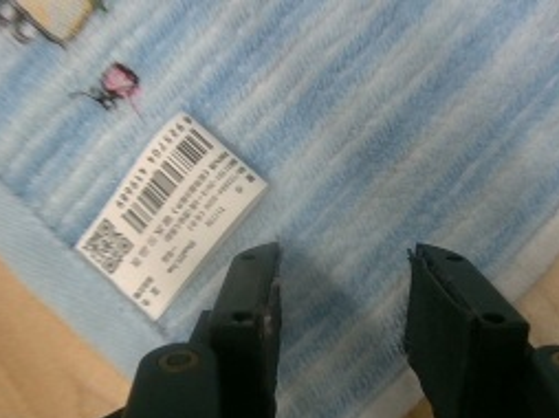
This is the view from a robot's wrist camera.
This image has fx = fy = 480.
the label at (190, 190) how wide
(in centimeters) No need to be exact. Leave out the unit. 3
Measure the label at (190, 190) for me, longest side. (in centimeters) No need to be exact. Leave out the unit. 4
depth of the label at (190, 190)
(in centimeters) No need to be exact. Leave out the unit. 12
please estimate depth for the cloth at (441, 124)
(in centimeters) No need to be exact. Leave out the unit. 12
